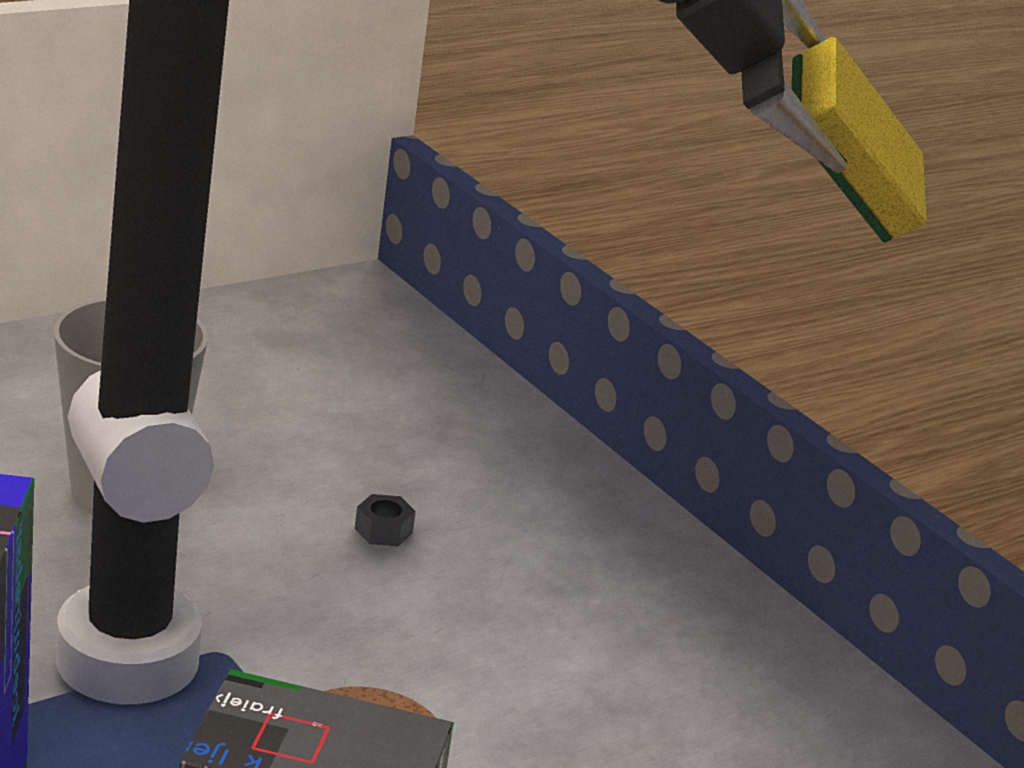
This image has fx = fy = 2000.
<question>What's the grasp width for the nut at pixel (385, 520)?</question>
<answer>0.036 m</answer>
